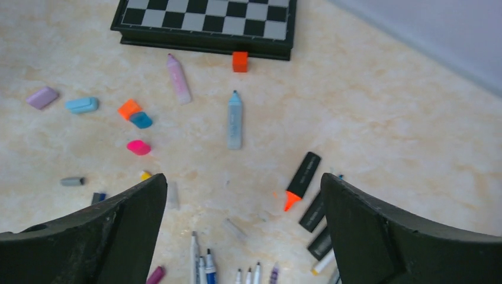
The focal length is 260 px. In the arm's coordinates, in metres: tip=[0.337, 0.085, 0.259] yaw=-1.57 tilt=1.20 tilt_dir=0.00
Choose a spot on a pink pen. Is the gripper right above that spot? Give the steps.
Pink pen: at (178, 80)
Where the gripper would land: (246, 211)
Error right in the picture: about -0.118 m
Error up in the picture: about 0.214 m
Picture right, in the arm's axes = (cos(yaw), sin(yaw)) = (cos(-1.57), sin(-1.57)) = (0.001, -1.000)
Picture up, in the arm's axes = (-sin(yaw), cos(yaw)) = (1.000, 0.001)
Move = error right * picture right + error up * picture up = -0.118 * (0.001, -1.000) + 0.214 * (1.000, 0.001) = (0.214, 0.118) m
Goal = tip + move = (0.337, 0.085) + (0.214, 0.118) = (0.551, 0.203) m
Length of the move = sqrt(0.214^2 + 0.118^2) = 0.244 m
Lined up (within 0.02 m)? 0.244 >= 0.02, so no
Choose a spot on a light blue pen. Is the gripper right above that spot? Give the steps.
Light blue pen: at (234, 131)
Where the gripper would land: (246, 211)
Error right in the picture: about -0.020 m
Error up in the picture: about 0.123 m
Picture right, in the arm's axes = (cos(yaw), sin(yaw)) = (cos(-1.57), sin(-1.57)) = (0.001, -1.000)
Picture up, in the arm's axes = (-sin(yaw), cos(yaw)) = (1.000, 0.001)
Move = error right * picture right + error up * picture up = -0.020 * (0.001, -1.000) + 0.123 * (1.000, 0.001) = (0.123, 0.020) m
Goal = tip + move = (0.337, 0.085) + (0.123, 0.020) = (0.460, 0.105) m
Length of the move = sqrt(0.123^2 + 0.020^2) = 0.125 m
Lined up (within 0.02 m)? 0.125 >= 0.02, so no
